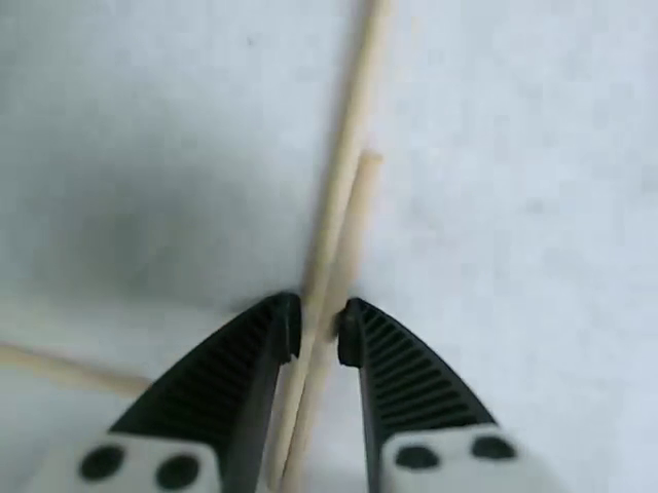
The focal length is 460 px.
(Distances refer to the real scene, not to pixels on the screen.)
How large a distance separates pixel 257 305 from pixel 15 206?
0.217 ft

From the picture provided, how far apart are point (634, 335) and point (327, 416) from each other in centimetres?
10.2

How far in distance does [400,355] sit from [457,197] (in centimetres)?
4.6

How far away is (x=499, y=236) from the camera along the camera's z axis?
0.425 feet

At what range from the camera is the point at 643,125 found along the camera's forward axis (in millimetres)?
115

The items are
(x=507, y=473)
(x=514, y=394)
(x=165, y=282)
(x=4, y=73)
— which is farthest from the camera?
(x=514, y=394)

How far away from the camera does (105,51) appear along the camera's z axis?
0.101 meters

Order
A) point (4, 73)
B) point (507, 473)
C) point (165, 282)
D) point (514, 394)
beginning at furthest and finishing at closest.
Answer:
point (514, 394)
point (165, 282)
point (4, 73)
point (507, 473)

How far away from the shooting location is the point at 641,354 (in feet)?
0.487

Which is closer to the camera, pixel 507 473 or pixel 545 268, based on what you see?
pixel 507 473

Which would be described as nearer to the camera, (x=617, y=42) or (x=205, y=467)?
(x=205, y=467)

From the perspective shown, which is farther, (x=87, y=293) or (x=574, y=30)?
(x=87, y=293)

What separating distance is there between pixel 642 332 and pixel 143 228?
0.493ft

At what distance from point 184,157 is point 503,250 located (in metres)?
0.089

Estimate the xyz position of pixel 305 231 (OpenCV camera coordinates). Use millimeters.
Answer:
(-9, -4, 125)

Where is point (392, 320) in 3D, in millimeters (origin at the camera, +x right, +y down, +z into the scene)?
(14, 19, 118)

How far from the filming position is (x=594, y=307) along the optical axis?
0.140 metres

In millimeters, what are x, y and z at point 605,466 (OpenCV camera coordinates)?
(100, 83, 174)

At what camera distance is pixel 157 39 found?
0.100 meters

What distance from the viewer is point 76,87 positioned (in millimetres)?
104

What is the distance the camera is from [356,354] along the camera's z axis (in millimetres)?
118

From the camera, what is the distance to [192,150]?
112 mm

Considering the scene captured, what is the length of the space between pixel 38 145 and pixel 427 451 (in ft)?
0.358
